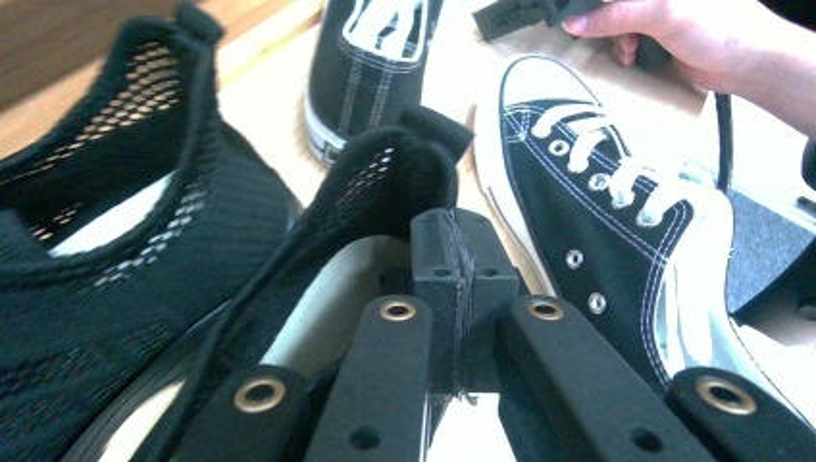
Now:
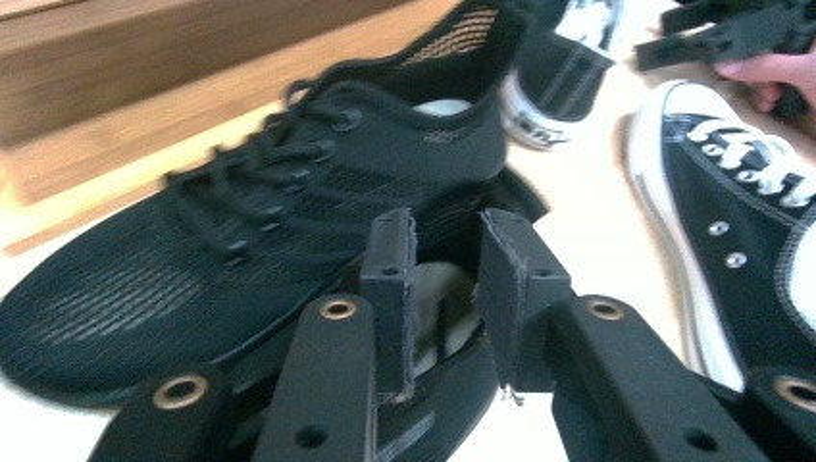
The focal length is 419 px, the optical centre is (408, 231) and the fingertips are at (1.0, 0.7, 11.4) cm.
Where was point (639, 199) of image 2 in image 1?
[496, 215]
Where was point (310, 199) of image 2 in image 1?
out of view
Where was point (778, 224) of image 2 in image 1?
[635, 253]
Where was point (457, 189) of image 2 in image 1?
[191, 314]
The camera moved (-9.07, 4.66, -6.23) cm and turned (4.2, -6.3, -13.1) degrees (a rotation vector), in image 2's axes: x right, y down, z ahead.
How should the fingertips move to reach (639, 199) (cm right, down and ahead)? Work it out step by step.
Match in image 1: (496, 215)
Lens distortion: small
Without the rotation = (496, 215) rotated by (-4.2, 6.3, 13.1) degrees = (543, 272)
Disparity in x = 543 − 639 = -96 px
Pixels from centre = 543 − 408 = 135 px
Depth = (focal length × move right − pixels from centre × move ahead) ÷ disparity = (419 × (-9.07) − 135 × (-6.23)) ÷ (-96) = (-3800.33 − (-841.05)) ÷ (-96) = -2959.28 ÷ (-96) = 30.8 cm
Right of the camera ≈ 17.2 cm
Down from the camera ≈ -2.4 cm
From the fingertips = (right, down, depth) − fingertips = (17.2, -2.4, 30.8) − (1.0, 0.7, 11.4) = (16.2, -3.1, 19.4) cm
Would the fingertips close on that exact spot? no
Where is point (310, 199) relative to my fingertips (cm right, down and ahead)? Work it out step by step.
Match in image 1: out of view, so can't triangulate
Depth by eye ≈ 17.5 cm
Right of the camera = (x − centre x) × depth ÷ focal length = (310 − 408) × 17.5 ÷ 419 = -4.1 cm
Down from the camera = (y − centre y) × depth ÷ focal length = (199 − 231) × 17.5 ÷ 419 = -1.3 cm
From the fingertips = (right, down, depth) − fingertips = (-4.1, -1.3, 17.5) − (1.0, 0.7, 11.4) = (-5.1, -2.0, 6.1) cm
Would the fingertips close on that exact spot? no
